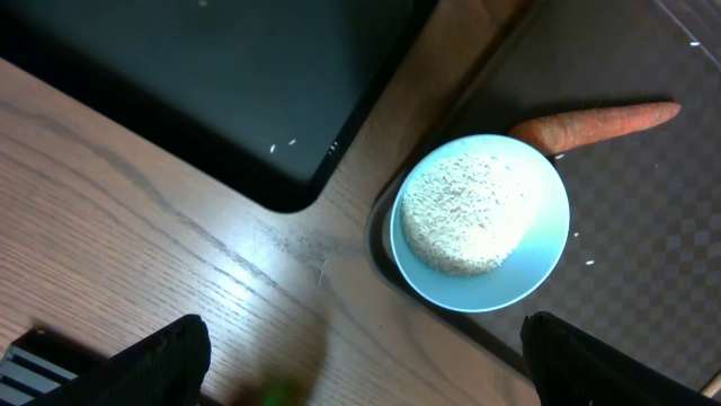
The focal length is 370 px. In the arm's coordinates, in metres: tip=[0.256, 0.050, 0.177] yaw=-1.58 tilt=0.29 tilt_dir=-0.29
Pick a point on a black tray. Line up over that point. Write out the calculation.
Black tray: pixel (594, 52)
Spot straight below the gripper: (341, 203)
Offset right in the image ≈ 0.185 m
Offset up in the image ≈ 0.114 m
Image right, in the arm's axes = (cos(yaw), sin(yaw)) = (cos(-1.58), sin(-1.58)) = (-0.009, -1.000)
Image up, in the arm's axes = (-sin(yaw), cos(yaw)) = (1.000, -0.009)
Move = offset right · image right + offset up · image up = 0.185 · (-0.009, -1.000) + 0.114 · (1.000, -0.009) = (0.112, -0.186) m
New position = tip + move = (0.256, 0.050) + (0.112, -0.186) = (0.368, -0.136) m
Distance to move = √(0.112² + (-0.186)²) = 0.217 m
Lined up before moving (within 0.02 m)? 0.217 ≥ 0.02, so no
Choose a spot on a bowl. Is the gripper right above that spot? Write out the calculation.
Bowl: pixel (484, 292)
Spot straight below the gripper: (341, 203)
Offset right in the image ≈ 0.103 m
Offset up in the image ≈ -0.059 m
Image right, in the arm's axes = (cos(yaw), sin(yaw)) = (cos(-1.58), sin(-1.58)) = (-0.009, -1.000)
Image up, in the arm's axes = (-sin(yaw), cos(yaw)) = (1.000, -0.009)
Move = offset right · image right + offset up · image up = 0.103 · (-0.009, -1.000) + (-0.059) · (1.000, -0.009) = (-0.060, -0.102) m
New position = tip + move = (0.256, 0.050) + (-0.060, -0.102) = (0.196, -0.052) m
Distance to move = √((-0.060)² + (-0.102)²) = 0.118 m
Lined up (within 0.02 m)? 0.118 ≥ 0.02, so no
